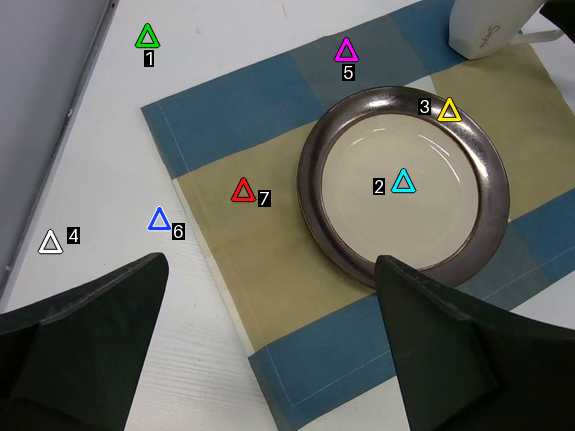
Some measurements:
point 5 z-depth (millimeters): 414
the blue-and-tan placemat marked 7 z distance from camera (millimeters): 371
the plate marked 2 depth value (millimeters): 377
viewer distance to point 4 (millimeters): 351
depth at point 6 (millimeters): 362
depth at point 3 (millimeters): 382
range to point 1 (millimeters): 404
